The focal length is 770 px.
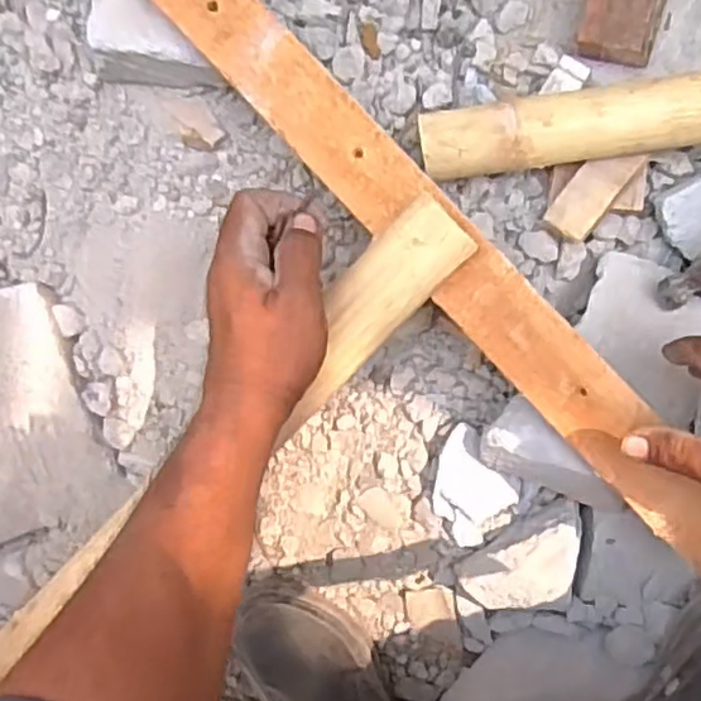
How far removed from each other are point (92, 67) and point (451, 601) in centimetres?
55.2

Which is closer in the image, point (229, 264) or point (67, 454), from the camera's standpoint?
point (229, 264)

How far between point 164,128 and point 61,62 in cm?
10.2

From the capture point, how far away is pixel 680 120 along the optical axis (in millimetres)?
560

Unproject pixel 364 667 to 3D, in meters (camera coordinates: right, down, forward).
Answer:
(0.013, 0.272, 0.632)

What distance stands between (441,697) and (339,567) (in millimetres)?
152

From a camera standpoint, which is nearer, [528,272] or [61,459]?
[528,272]

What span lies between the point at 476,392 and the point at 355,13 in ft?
1.11

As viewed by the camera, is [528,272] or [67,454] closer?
[528,272]

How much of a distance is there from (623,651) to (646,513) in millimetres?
163

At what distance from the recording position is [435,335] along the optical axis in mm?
648

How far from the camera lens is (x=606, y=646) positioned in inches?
23.14

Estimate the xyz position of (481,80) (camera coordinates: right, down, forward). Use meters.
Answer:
(0.117, -0.228, 0.681)

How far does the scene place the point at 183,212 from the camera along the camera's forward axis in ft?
2.30

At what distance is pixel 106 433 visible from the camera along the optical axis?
0.71m

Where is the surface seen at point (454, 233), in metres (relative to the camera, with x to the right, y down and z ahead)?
(0.071, -0.075, 0.513)

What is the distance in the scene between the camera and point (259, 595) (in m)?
0.66

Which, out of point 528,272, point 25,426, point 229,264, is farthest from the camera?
point 25,426

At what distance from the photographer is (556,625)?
0.61 m

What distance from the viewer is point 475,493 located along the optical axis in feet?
2.06

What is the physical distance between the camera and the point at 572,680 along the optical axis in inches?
23.19

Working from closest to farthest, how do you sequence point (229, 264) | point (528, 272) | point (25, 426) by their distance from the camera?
point (229, 264) < point (528, 272) < point (25, 426)

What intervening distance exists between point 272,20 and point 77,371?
0.34m
